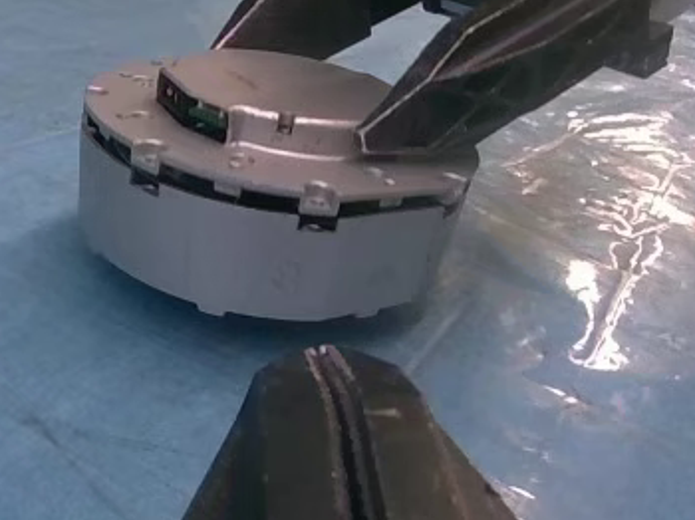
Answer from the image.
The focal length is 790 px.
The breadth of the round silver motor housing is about 81 millimetres.
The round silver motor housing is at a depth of 148 millimetres.
